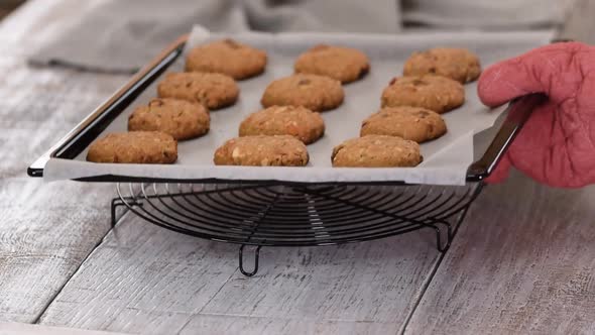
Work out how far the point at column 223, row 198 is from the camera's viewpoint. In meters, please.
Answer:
Roughly 1.131 m
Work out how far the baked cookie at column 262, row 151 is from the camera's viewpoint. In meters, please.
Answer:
Roughly 1.082 m
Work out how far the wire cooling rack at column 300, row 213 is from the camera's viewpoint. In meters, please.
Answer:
Roughly 1.105 m
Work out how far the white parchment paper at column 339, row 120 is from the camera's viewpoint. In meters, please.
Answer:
Roughly 1.209 m
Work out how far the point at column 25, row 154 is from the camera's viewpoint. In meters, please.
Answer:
Roughly 1.247 m
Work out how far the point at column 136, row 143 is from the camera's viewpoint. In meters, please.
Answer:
Roughly 1.103 m
